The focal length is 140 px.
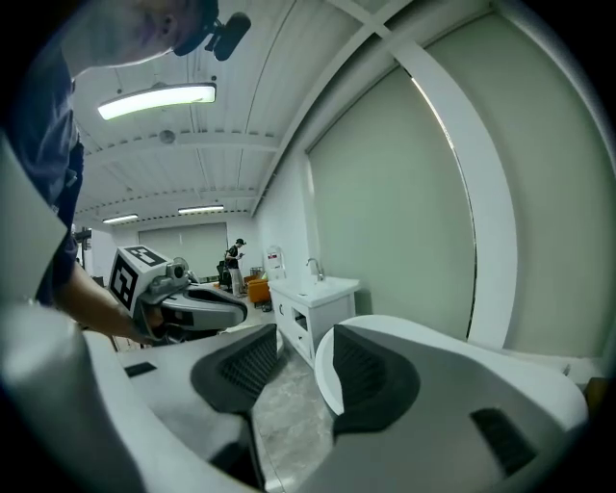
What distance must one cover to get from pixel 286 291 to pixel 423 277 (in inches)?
40.60

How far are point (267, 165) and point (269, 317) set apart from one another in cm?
272.2

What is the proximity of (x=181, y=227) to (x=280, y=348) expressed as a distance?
183.36 inches

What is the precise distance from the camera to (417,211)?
0.79 meters

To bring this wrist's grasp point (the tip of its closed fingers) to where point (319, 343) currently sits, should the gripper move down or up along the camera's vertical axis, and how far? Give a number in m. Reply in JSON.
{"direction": "down", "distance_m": 0.648}

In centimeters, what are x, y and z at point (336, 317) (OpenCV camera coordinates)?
(22.0, 52.6, 104.3)

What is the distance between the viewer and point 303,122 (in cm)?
146.6

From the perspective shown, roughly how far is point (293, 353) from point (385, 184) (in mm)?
1800

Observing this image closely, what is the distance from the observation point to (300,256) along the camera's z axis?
1.96m

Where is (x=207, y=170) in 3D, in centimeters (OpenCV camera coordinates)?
(-176.2, -136.7, 208.1)

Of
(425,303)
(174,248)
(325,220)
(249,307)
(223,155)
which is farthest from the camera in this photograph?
(174,248)

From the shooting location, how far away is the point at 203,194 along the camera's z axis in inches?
105.74

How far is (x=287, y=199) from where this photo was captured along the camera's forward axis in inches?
84.71

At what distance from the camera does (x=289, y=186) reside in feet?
6.68

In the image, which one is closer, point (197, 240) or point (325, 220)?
point (325, 220)

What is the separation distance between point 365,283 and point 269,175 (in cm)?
235.2

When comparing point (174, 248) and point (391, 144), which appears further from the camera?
point (174, 248)

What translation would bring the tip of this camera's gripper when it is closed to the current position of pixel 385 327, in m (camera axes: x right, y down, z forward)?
(0.478, 0.427, 0.650)

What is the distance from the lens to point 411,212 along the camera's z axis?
825 millimetres

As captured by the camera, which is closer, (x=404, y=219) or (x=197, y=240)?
(x=404, y=219)

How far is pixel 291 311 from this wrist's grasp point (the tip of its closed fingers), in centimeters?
122.1

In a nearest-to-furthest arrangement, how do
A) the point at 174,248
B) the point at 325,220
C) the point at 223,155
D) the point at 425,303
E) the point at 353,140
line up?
the point at 425,303 < the point at 353,140 < the point at 325,220 < the point at 223,155 < the point at 174,248

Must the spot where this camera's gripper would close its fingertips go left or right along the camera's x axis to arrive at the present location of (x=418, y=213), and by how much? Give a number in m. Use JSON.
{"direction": "right", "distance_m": 0.713}

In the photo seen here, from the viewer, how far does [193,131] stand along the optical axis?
4.008 ft

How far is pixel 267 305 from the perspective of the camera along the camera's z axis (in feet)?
9.21

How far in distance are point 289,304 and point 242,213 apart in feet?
13.14

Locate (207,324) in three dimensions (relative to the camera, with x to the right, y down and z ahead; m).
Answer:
(-0.107, 0.082, 0.127)
